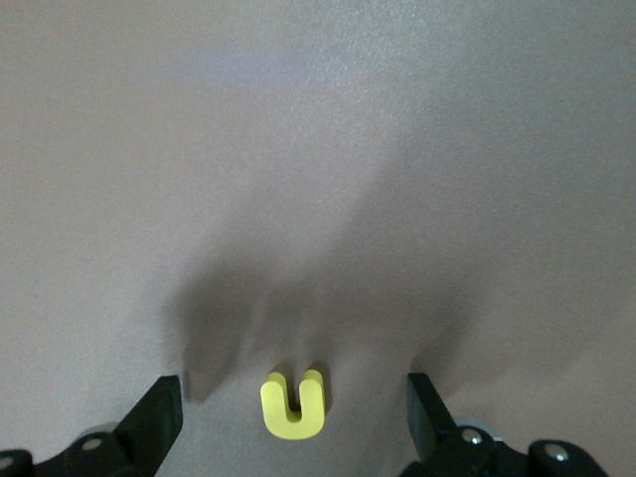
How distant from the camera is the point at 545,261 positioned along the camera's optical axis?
139mm

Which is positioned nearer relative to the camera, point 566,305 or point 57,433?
point 566,305

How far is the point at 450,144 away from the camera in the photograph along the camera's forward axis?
136 mm

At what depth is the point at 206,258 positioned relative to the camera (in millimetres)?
147

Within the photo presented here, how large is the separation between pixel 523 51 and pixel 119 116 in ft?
0.479

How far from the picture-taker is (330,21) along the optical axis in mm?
133

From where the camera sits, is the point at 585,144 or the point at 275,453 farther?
the point at 275,453

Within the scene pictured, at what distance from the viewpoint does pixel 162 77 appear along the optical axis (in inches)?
5.50

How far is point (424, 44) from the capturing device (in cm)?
13.2

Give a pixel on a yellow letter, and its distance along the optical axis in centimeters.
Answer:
(292, 427), 14.5 centimeters

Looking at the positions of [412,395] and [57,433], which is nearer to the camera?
[412,395]

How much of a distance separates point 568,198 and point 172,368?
0.534 feet

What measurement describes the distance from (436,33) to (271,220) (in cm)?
8.7

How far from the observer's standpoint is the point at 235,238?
0.476ft

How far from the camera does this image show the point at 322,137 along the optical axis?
138mm

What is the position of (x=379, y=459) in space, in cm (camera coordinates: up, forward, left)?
(-8.8, 15.2, -2.4)

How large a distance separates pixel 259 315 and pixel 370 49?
105 millimetres

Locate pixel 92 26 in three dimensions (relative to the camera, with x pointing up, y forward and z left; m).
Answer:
(0.078, 0.139, 0.083)
